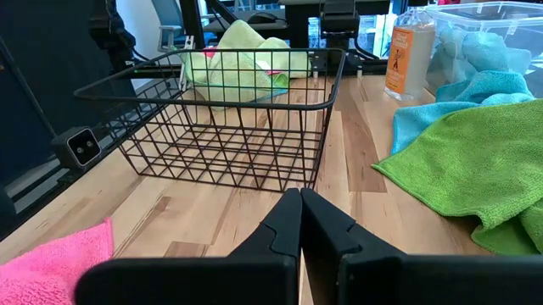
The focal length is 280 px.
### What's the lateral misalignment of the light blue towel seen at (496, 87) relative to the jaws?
29.5 centimetres right

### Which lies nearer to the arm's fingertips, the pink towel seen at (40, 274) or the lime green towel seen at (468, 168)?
the pink towel

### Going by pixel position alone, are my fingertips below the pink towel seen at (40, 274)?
no

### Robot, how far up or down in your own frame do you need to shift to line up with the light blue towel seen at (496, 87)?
0.7 centimetres up

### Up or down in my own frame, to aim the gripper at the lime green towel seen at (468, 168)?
down

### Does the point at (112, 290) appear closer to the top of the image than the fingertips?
no

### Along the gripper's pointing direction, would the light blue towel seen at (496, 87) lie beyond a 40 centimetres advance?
no

